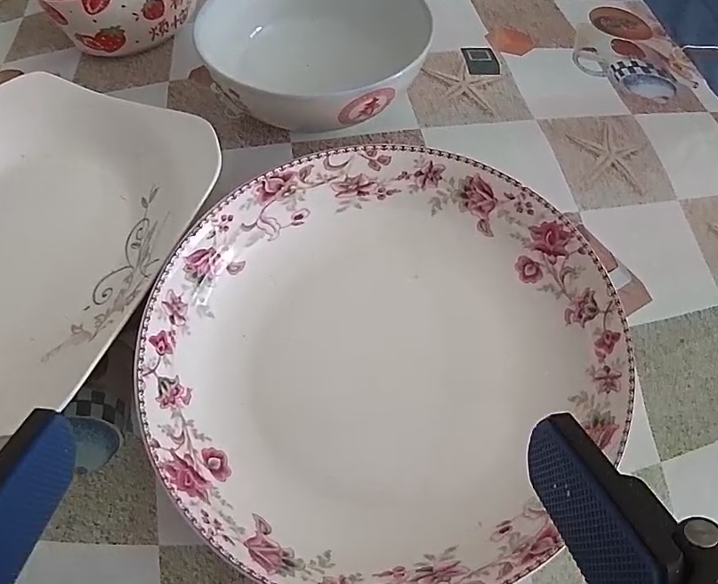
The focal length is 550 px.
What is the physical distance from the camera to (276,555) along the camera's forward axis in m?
0.162

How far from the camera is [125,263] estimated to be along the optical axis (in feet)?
0.732

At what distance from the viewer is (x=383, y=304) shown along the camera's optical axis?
0.221 m

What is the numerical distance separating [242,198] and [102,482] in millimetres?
127

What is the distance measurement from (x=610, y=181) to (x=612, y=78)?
8.8 centimetres

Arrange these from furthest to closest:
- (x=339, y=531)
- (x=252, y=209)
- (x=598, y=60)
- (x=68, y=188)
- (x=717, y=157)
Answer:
(x=598, y=60), (x=717, y=157), (x=68, y=188), (x=252, y=209), (x=339, y=531)

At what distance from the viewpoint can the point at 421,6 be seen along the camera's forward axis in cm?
24.1

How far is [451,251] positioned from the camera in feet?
0.755

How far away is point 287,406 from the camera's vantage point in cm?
20.0

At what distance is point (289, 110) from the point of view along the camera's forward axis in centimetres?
21.7

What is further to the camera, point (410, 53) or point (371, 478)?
point (410, 53)

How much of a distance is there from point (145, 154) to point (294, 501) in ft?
0.558

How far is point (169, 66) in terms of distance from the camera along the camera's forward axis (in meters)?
0.295

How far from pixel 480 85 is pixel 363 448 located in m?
0.209

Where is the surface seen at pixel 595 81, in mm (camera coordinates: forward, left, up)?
(295, -148, 125)

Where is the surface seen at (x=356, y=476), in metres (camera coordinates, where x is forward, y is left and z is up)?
(0.190, 0.000, -0.067)

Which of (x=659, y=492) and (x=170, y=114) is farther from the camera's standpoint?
(x=170, y=114)

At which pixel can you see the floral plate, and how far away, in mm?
[386,375], 207 mm
